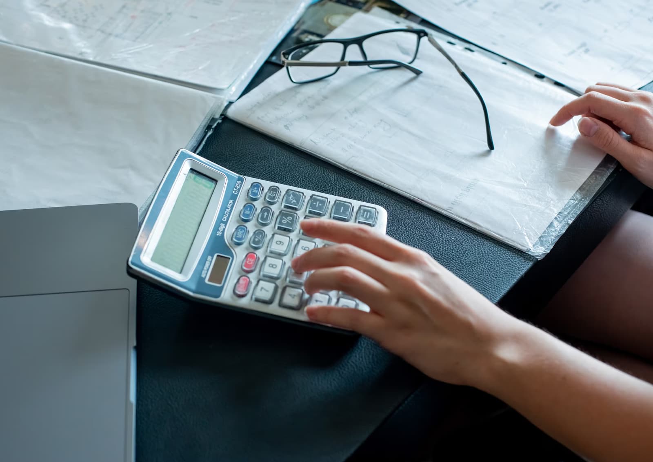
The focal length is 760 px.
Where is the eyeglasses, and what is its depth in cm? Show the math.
Location: (372, 57)
Opposite edges: (281, 52), (471, 81)
Apparent size = sqrt((471 - 281)^2 + (81 - 52)^2) = 192 px
Physical size ≈ 15.3 cm
Distance = focal length * physical size / apparent size = 760 * 15.3 / 192 = 60.6 cm
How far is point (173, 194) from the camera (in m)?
0.456
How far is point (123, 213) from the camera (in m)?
0.484
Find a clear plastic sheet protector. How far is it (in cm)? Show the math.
Location: (444, 136)
Opposite edges: (258, 86), (603, 183)
Apparent size = sqrt((603 - 258)^2 + (183 - 86)^2) = 358 px
Physical size ≈ 25.3 cm
Distance = focal length * physical size / apparent size = 760 * 25.3 / 358 = 53.7 cm
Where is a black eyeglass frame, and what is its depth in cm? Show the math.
Location: (378, 63)
Opposite edges: (283, 51), (476, 88)
Apparent size = sqrt((476 - 283)^2 + (88 - 51)^2) = 197 px
Physical size ≈ 15.1 cm
Distance = focal length * physical size / apparent size = 760 * 15.1 / 197 = 58.3 cm
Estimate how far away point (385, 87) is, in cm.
58.0
